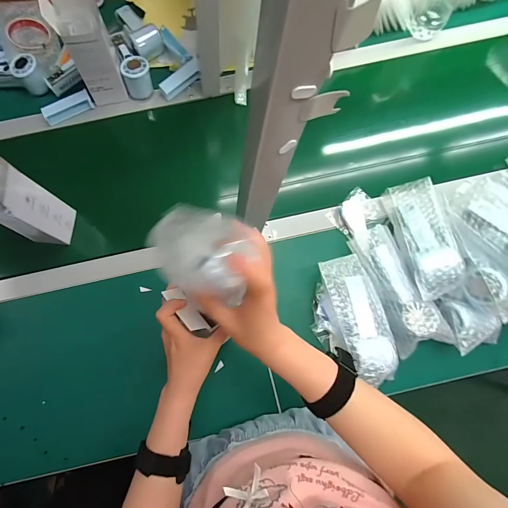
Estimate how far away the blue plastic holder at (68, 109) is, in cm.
63.6
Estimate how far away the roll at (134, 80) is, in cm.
63.2
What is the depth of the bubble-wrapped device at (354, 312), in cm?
49.3
